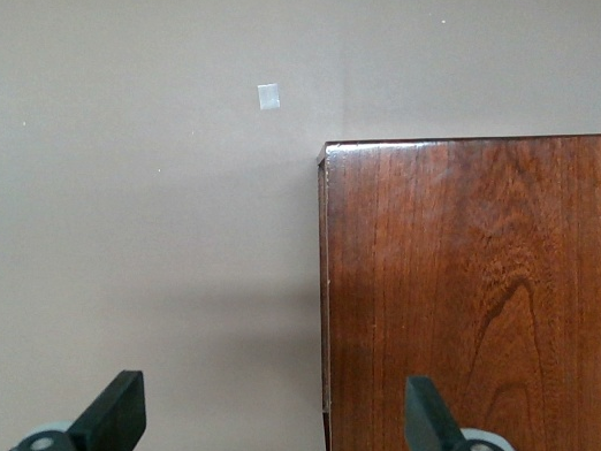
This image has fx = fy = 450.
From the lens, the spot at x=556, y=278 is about 0.36 meters away.
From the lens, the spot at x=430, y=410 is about 0.12 meters away.
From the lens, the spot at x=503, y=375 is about 0.37 meters away.
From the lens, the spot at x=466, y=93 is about 0.55 meters away.
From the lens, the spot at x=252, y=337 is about 0.58 meters away.
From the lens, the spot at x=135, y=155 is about 0.56 meters away.
